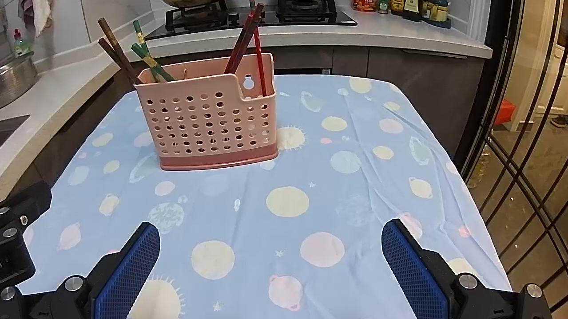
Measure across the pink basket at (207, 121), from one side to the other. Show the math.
Real size ≈ 15.8 cm
Edges: (202, 60), (215, 168)
Size in the image = sqrt((215 - 202)^2 + (168 - 60)^2) = 109 px
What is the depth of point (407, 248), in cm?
8.8
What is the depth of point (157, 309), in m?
0.23
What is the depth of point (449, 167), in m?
0.38
